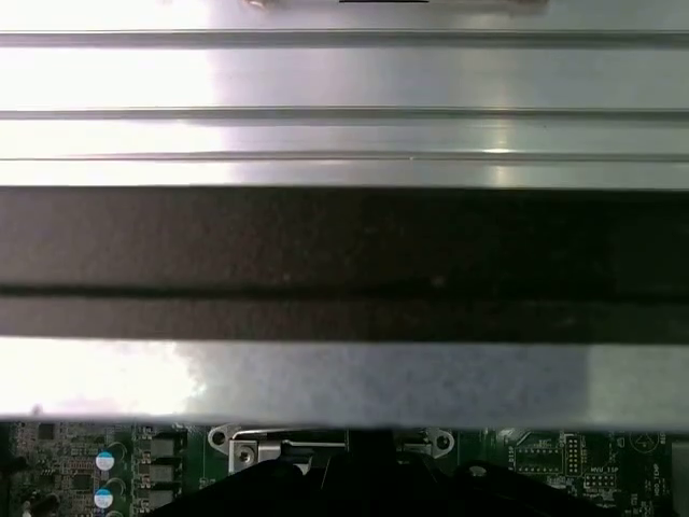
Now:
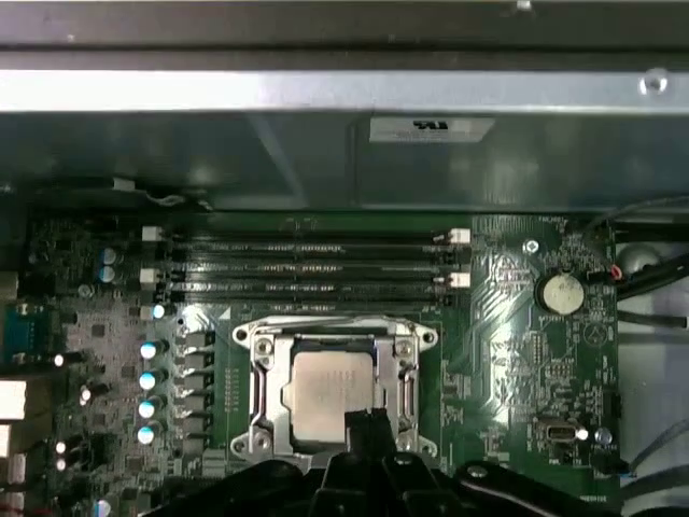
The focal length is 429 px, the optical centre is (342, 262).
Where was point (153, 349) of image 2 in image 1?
[111, 459]
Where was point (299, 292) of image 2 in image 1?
hidden
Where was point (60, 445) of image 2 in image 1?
out of view
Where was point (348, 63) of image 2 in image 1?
[341, 325]
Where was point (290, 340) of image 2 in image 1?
[276, 447]
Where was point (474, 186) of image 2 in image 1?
hidden
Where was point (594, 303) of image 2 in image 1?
hidden
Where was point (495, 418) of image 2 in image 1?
out of view
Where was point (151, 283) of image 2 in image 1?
hidden
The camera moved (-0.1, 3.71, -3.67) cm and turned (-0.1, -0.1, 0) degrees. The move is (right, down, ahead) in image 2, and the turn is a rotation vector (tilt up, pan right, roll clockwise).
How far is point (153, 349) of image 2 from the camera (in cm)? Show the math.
Match in image 1: (111, 459)
Lens distortion: small
Corrected for the turn = (111, 459) rotated by (0.1, 0.1, 0) degrees = (112, 458)
Shift in y = 458 − 349 = 109 px
Pixels from centre = 458 − 262 = 196 px
Depth = (focal length × move down − pixels from centre × move ahead) / shift = (429 × 3.71 − 196 × (-3.67)) / 109 = (1591.59 − (-719.32)) / 109 = 2310.91 / 109 = 21.2 cm
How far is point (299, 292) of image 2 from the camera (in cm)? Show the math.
Match in image 1: hidden, so can't triangulate
Depth ≈ 21.6 cm
